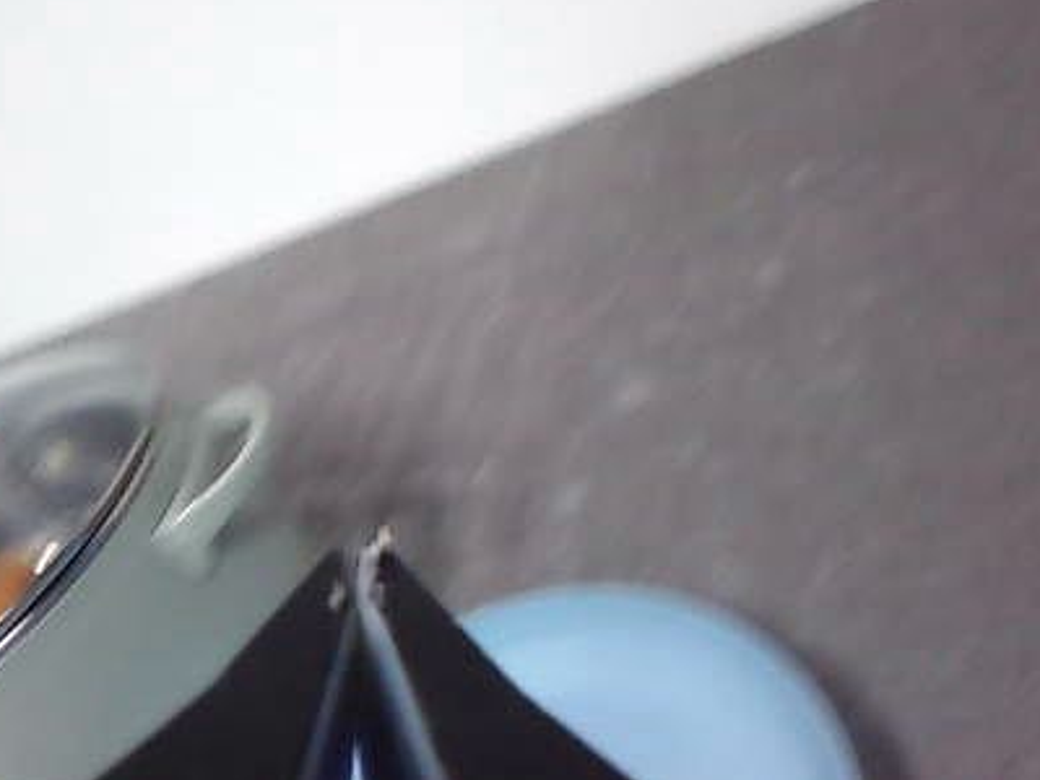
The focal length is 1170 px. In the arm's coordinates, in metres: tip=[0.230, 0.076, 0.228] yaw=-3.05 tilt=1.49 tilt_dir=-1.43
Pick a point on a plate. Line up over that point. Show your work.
Plate: at (648, 695)
Spot straight below the gripper: below the image
Gap right in the image ≈ -0.002 m
Gap up in the image ≈ 0.177 m
Image right, in the arm's axes = (cos(yaw), sin(yaw)) = (cos(-3.05), sin(-3.05)) = (-0.996, -0.091)
Image up, in the arm's axes = (-sin(yaw), cos(yaw)) = (0.091, -0.996)
Move = gap right × image right + gap up × image up = -0.002 × (-0.996, -0.091) + 0.177 × (0.091, -0.996) = (0.018, -0.176) m
Target = tip + move = (0.230, 0.076) + (0.018, -0.176) = (0.248, -0.100) m
Distance to move = √(0.018² + (-0.176)²) = 0.177 m
Lined up to begin with (within 0.02 m)? 0.177 ≥ 0.02, so no
